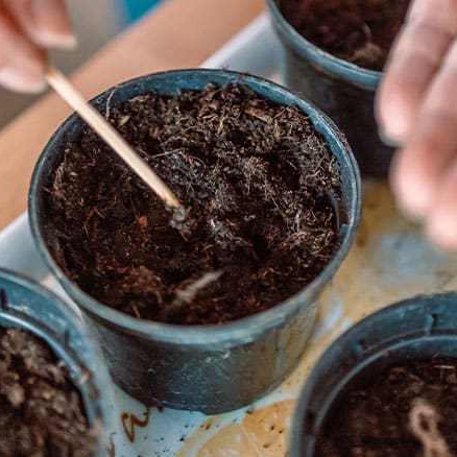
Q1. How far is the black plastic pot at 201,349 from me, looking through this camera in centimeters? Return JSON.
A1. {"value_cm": 33.7}

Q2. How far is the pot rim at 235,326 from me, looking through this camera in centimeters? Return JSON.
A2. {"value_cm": 32.2}

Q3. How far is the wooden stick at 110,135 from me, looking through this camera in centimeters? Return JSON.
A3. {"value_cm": 33.0}

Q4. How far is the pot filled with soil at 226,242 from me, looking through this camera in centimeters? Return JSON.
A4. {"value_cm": 35.5}

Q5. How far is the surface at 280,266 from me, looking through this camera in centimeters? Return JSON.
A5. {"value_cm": 35.3}

